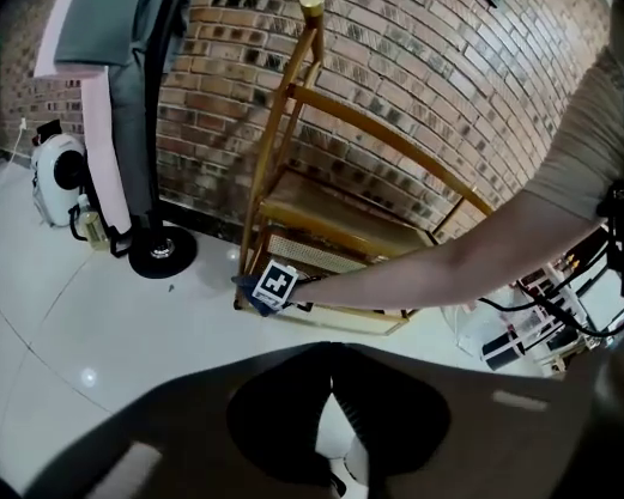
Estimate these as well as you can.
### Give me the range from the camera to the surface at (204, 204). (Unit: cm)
It's 75 centimetres away.

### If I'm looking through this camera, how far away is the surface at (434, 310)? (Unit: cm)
I'd estimate 104 centimetres.

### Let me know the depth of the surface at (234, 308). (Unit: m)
Close to 0.64 metres.

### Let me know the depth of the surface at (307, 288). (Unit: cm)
37 centimetres from the camera.

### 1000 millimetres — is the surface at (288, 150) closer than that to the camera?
yep

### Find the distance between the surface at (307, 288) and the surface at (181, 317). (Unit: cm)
I get 50 centimetres.

